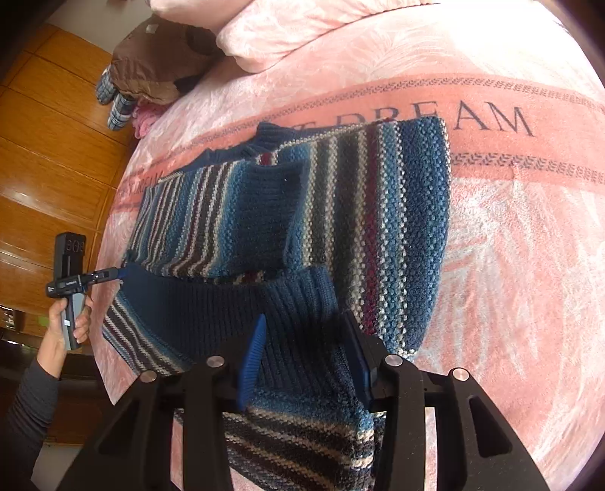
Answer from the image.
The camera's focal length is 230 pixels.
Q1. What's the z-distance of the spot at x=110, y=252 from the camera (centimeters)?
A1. 53.1 centimeters

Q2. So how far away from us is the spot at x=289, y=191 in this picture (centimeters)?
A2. 18.9 centimeters

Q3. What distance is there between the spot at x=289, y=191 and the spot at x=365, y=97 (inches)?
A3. 5.9 inches

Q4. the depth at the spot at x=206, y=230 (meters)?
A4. 0.230 meters

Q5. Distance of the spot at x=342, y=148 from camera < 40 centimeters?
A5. Yes

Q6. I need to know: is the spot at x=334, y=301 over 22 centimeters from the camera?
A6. No

